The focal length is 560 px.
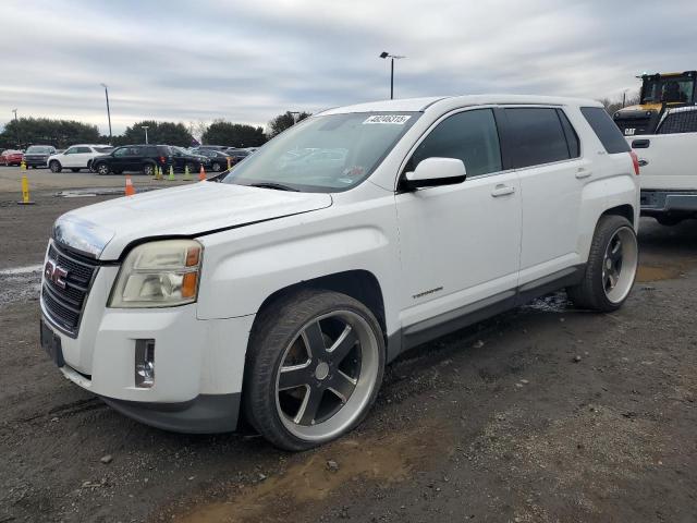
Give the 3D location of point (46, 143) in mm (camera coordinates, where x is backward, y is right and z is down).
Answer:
(-76500, -41013, -16036)

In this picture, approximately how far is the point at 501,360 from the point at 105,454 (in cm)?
265

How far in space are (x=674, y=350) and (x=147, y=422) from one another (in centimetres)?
375

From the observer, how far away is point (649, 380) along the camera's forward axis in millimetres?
3717

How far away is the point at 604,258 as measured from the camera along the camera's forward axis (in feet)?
15.9

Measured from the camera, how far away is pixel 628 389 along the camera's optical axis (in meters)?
3.59

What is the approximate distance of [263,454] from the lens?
2.90m

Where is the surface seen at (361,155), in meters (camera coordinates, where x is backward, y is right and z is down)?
(-3.40, 0.08, -0.64)

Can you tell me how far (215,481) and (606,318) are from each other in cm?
372

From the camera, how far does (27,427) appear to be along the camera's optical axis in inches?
124

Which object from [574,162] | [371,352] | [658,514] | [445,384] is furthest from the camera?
[574,162]

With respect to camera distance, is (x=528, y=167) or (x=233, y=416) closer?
(x=233, y=416)

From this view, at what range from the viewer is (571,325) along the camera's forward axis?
4809mm

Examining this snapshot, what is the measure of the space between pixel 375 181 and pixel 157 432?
1843 millimetres

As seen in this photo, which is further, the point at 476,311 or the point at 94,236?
the point at 476,311

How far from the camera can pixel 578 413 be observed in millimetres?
3293

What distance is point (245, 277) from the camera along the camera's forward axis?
2.52m

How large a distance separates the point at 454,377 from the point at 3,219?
35.8 feet

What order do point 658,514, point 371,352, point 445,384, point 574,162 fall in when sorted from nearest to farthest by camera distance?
1. point 658,514
2. point 371,352
3. point 445,384
4. point 574,162

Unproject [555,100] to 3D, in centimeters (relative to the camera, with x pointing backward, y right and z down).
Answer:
(-466, 172, -133)

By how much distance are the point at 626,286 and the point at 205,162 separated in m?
29.7

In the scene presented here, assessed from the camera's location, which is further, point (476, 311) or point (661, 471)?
point (476, 311)

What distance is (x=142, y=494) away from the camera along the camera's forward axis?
102 inches
